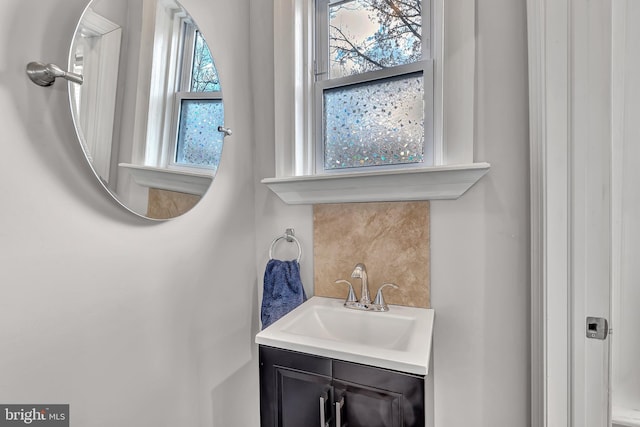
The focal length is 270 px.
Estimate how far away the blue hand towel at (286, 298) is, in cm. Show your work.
Edges: (271, 259), (268, 326)
Real size ≈ 29.0 cm
Size in the image = √((271 - 268)² + (326 - 259)²) = 67 px
Depth = focal length · real size / size in the image = 270 · 29.0 / 67 = 116.9 cm
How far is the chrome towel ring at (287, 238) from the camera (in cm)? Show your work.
Edges: (293, 228), (268, 259)
Real size ≈ 18.3 cm
Size in the image = √((293 - 268)² + (259 - 228)²) = 40 px
Depth = focal length · real size / size in the image = 270 · 18.3 / 40 = 123.5 cm
